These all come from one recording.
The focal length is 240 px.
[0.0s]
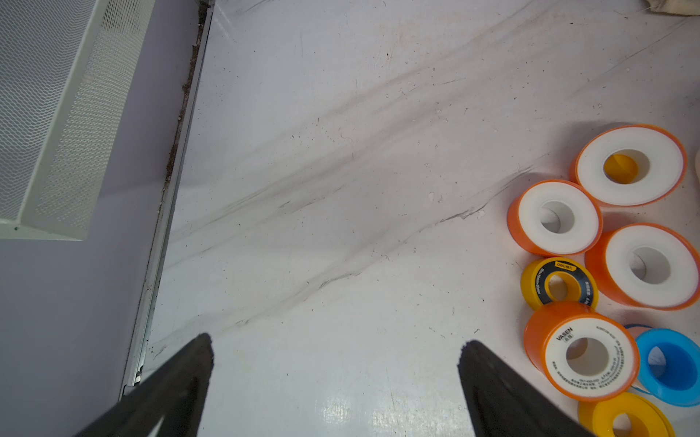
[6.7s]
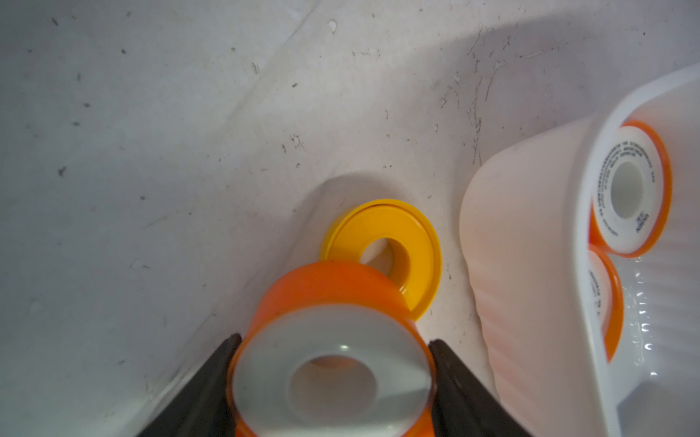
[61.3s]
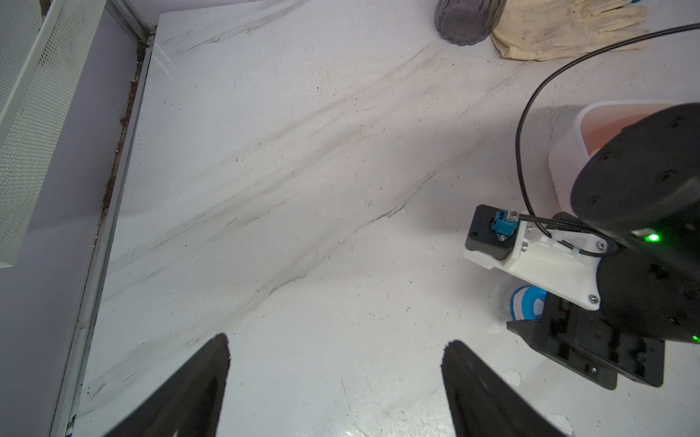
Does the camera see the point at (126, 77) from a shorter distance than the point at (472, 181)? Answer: No
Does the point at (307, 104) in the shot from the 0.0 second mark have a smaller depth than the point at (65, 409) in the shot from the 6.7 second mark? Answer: No
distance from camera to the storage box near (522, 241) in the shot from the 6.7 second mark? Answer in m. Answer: 0.090
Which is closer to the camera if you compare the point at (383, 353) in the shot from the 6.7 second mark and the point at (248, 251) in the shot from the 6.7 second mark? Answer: point at (383, 353) in the shot from the 6.7 second mark
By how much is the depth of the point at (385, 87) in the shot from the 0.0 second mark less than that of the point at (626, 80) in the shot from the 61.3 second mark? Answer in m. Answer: 0.051
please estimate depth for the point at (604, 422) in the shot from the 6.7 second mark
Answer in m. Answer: 0.077
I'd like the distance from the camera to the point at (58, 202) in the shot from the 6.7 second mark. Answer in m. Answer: 0.091
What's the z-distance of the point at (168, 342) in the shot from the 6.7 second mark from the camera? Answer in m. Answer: 0.102
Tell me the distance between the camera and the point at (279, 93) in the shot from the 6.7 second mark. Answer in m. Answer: 0.111
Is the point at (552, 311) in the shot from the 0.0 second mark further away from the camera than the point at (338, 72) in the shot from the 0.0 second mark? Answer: No
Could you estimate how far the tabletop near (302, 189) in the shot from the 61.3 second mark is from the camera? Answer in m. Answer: 0.348
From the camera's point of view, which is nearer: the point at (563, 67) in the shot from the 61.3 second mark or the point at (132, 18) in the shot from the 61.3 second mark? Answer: point at (563, 67) in the shot from the 61.3 second mark
